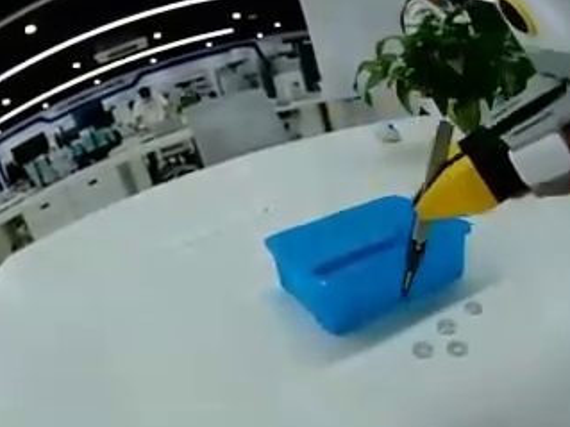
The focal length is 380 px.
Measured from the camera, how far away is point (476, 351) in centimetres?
24.3

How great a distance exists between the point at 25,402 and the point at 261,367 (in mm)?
256

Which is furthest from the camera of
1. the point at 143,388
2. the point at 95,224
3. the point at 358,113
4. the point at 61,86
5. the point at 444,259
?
the point at 61,86

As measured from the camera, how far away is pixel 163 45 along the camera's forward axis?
15.176 feet

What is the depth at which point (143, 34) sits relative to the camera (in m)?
4.51

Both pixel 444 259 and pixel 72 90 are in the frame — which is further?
pixel 72 90

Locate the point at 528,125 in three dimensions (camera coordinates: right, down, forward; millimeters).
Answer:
(120, -54, 160)

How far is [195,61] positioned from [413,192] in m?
4.87

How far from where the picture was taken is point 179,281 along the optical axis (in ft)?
1.47

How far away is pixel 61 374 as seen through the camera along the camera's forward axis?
0.32 metres

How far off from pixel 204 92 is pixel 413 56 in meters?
4.53

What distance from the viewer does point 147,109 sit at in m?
4.70

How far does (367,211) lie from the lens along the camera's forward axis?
40.5 centimetres

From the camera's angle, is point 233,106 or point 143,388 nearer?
point 143,388

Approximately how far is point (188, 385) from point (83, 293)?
31.2 cm

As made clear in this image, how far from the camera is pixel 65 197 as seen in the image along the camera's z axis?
7.550ft

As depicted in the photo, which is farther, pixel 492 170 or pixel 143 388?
pixel 143 388

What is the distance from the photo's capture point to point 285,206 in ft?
2.02

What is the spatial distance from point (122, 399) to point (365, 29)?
329.1 cm

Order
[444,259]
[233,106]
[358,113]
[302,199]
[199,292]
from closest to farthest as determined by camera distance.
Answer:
[444,259] → [199,292] → [302,199] → [233,106] → [358,113]

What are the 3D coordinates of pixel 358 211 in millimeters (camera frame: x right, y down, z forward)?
(78, -4, 401)

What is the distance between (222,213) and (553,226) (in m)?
0.52

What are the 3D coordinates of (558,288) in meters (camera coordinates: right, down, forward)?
(0.263, 0.047, 0.290)
